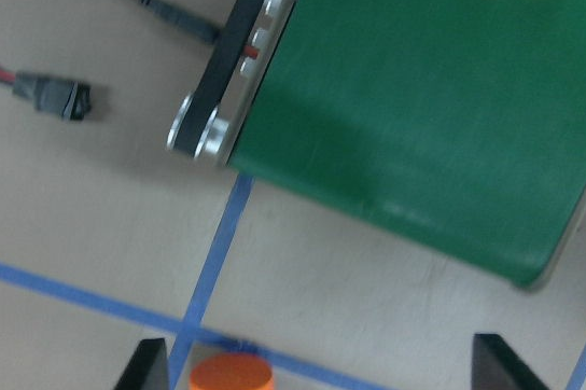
sideways move needed to align with the plain orange cylinder at (232, 385)? Roughly is fine.
left 4 centimetres

For alignment with the plain orange cylinder at (232, 385), how much vertical motion in the tool frame does the gripper need? Roughly is fine.
down 7 centimetres

Robot self-check: advance 21 centimetres in gripper direction; still short of the plain orange cylinder at (232, 385)? Answer yes or no.
no

